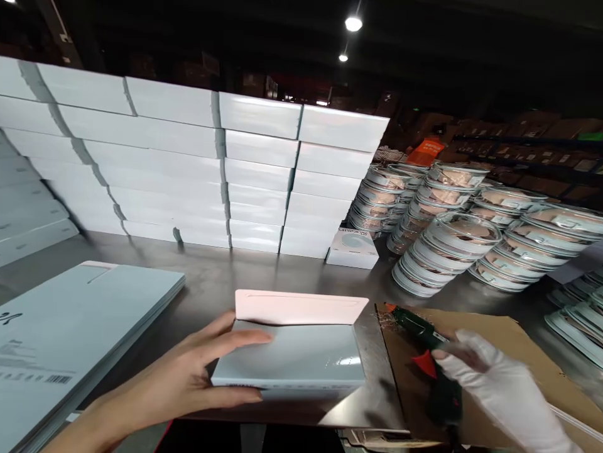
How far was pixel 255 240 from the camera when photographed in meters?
0.588

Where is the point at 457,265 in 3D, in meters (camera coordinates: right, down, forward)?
(0.336, 0.111, 0.409)

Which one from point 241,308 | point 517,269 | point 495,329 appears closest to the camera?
point 241,308

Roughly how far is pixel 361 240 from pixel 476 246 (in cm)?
29.2

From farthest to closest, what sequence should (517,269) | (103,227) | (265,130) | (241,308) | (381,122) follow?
(103,227) > (517,269) > (265,130) > (381,122) > (241,308)

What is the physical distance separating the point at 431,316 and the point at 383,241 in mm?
402

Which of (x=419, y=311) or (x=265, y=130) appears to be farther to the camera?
(x=419, y=311)

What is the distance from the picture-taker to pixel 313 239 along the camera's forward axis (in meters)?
0.546

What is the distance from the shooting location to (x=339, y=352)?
20.2cm

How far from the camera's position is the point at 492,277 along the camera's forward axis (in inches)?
22.04

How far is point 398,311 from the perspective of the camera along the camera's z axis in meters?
0.393

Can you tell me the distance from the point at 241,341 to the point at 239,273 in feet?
1.648

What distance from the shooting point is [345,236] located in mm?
635

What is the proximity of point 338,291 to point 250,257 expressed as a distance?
319 mm

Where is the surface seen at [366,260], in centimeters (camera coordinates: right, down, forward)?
(18.4, 12.7, 55.3)

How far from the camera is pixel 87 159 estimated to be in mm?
447

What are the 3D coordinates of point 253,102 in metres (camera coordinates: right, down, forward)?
(-0.078, -0.269, 0.335)

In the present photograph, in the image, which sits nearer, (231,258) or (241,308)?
(241,308)

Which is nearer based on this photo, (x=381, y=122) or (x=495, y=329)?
(x=381, y=122)

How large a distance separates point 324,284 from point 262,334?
0.462 metres

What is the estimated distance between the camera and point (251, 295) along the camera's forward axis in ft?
0.667

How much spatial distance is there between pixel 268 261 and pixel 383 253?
0.442 meters

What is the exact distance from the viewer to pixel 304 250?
580mm
